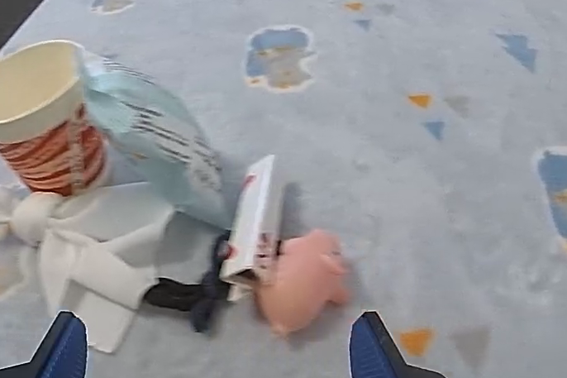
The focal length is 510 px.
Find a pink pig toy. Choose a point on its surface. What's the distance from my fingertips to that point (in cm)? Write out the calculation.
Where the fingertips would meet: at (222, 348), depth: about 12.9 cm
Pink pig toy: at (308, 271), depth: about 21.3 cm
Forward = object depth - fingertip depth = 21.3 - 12.9 = 8.4 cm
Right of the fingertips: about 3.7 cm
Down from the fingertips: about -1.0 cm
Total distance = sqrt(forward^2 + right^2 + down^2) = sqrt(8.4^2 + 3.7^2 + (-1.0)^2) = 9.2 cm
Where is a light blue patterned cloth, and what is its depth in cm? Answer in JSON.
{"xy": [552, 204], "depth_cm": 24.6}
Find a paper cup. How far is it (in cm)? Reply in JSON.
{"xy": [33, 81], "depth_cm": 27.7}
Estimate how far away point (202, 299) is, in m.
0.233
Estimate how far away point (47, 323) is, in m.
0.246
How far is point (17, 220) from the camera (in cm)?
26.6
